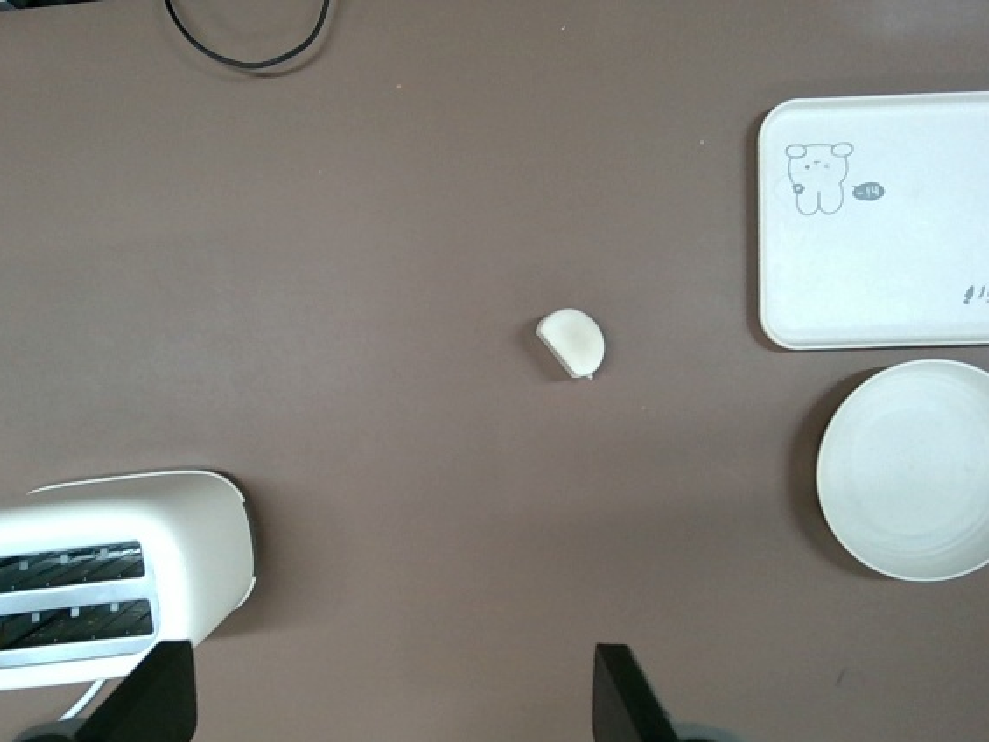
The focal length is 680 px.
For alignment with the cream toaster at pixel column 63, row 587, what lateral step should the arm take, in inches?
10.5 in to the left
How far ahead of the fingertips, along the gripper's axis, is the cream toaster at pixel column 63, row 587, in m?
about 0.331 m
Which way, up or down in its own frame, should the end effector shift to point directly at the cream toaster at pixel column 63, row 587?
down
